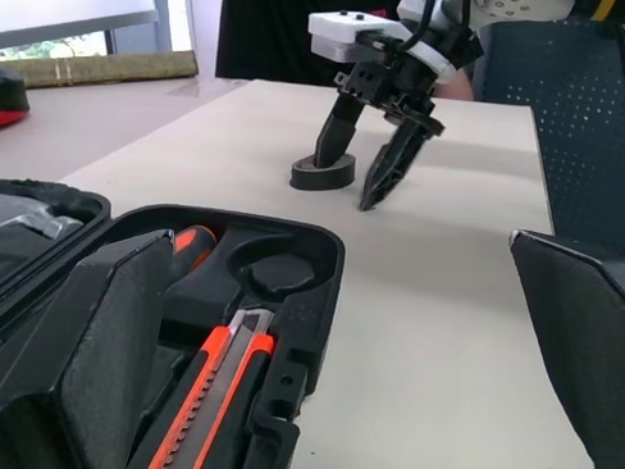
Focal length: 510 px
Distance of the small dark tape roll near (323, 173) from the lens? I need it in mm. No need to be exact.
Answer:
Looks like 393 mm.
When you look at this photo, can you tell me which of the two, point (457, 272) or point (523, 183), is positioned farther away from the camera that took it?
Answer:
My answer is point (523, 183).
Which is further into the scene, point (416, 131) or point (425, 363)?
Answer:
That would be point (416, 131).
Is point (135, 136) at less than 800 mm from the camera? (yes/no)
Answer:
yes
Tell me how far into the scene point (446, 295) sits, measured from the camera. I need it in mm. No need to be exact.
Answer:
Somewhere near 275 mm.
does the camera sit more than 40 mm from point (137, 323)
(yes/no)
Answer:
yes
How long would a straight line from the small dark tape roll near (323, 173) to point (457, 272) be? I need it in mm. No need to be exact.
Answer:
I'd say 141 mm.
